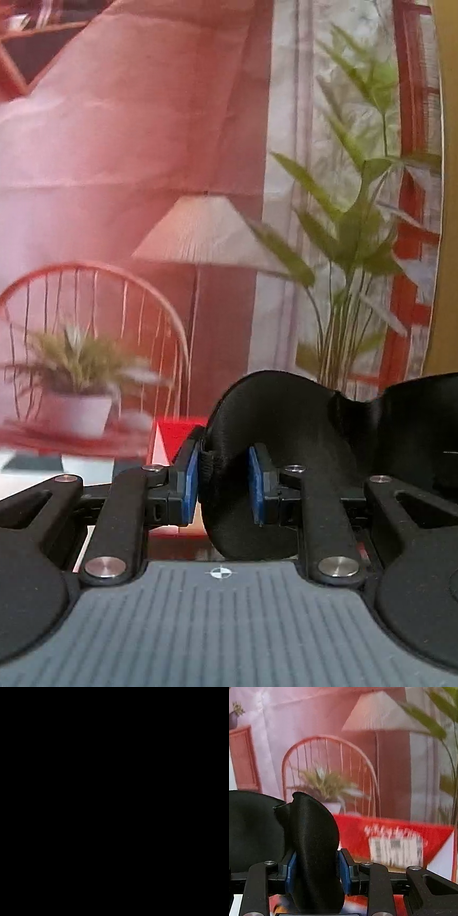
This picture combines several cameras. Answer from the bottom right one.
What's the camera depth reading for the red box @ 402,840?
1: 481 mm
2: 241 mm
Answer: 1
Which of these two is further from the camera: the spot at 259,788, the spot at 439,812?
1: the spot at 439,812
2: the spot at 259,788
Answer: 2
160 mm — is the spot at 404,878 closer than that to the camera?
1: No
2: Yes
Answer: 2
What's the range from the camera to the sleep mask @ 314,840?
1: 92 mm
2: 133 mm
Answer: 2
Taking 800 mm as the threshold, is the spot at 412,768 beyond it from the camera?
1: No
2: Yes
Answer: 1
